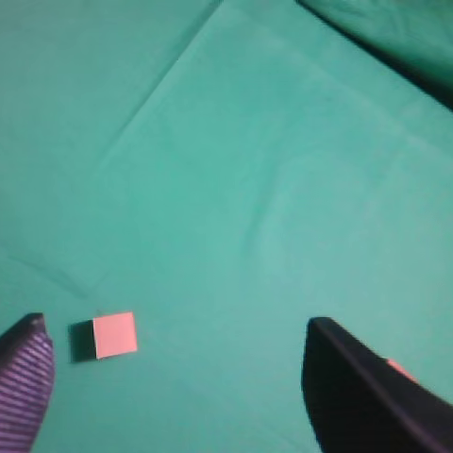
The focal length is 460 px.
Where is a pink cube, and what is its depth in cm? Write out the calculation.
Pixel: (114, 329)
Edges: (94, 338), (135, 332)
Size in pixels = √((135 - 94)² + (338 - 332)²) = 41 px
Actual size ≈ 3.0 cm
Depth = focal length · actual size / size in pixels = 460 · 3.0 / 41 = 33.7 cm
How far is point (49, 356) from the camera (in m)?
0.115
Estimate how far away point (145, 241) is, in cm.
39.7
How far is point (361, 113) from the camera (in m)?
0.468
